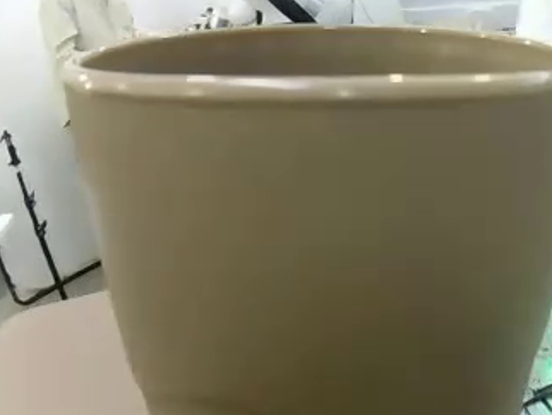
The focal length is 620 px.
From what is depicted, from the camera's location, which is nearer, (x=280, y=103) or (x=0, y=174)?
(x=280, y=103)

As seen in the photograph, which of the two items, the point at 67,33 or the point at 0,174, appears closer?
the point at 67,33

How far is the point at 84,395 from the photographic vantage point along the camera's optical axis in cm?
67.7

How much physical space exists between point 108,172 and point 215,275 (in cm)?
1.7

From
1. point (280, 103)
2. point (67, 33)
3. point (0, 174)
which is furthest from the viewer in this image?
point (0, 174)

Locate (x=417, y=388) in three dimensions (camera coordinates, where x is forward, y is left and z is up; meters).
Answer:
(0.071, -0.017, -0.022)

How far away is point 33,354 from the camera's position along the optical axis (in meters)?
0.784

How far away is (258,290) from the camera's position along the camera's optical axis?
6.5 centimetres

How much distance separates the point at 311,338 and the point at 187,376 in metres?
0.019

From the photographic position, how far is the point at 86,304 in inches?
35.05

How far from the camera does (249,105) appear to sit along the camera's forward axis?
2.25 inches

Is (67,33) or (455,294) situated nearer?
(455,294)

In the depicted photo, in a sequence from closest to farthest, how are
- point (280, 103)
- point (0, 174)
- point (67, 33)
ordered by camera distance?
point (280, 103) < point (67, 33) < point (0, 174)

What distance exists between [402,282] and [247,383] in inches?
0.90

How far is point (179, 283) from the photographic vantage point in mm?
69

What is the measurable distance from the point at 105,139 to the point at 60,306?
0.902 meters

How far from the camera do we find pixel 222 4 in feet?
7.033

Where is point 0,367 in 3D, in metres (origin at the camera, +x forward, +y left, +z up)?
(0.766, 0.375, -0.208)

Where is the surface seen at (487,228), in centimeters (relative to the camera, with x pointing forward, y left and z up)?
(6.4, -2.3, -0.2)

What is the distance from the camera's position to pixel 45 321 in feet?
2.825

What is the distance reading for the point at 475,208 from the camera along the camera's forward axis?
0.203 feet
